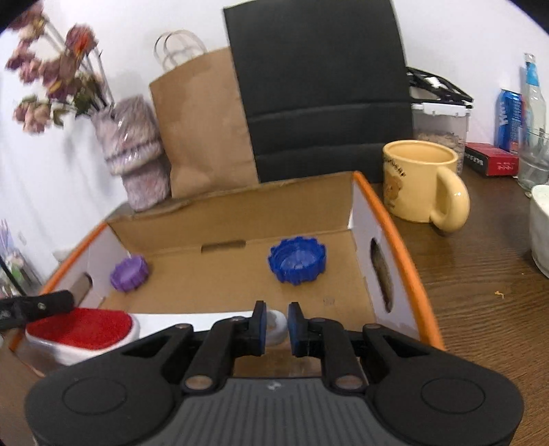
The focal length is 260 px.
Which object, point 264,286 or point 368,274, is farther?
point 264,286

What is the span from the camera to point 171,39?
1.152ft

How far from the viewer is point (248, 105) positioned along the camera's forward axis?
33.8 cm

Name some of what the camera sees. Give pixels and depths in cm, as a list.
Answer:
- table [480,274]: 18.0 cm
- yellow mug [420,178]: 23.0 cm

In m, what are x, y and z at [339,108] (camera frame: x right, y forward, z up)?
(0.090, 0.313, 0.195)

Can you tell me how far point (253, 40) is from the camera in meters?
0.274

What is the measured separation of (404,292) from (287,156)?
305 mm

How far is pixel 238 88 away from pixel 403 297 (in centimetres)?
35.4

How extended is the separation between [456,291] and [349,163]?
0.249 meters

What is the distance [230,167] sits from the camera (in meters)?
0.427

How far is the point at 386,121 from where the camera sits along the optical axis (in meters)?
0.307

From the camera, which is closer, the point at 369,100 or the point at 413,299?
the point at 413,299

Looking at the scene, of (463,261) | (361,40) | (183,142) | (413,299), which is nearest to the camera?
(413,299)

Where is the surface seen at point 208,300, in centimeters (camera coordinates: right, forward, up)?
(-6.4, 23.6, -5.1)

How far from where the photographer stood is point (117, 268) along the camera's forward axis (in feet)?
0.908

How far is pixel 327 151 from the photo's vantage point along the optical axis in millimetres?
357

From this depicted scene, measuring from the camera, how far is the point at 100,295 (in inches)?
10.22

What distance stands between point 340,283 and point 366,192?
81 mm
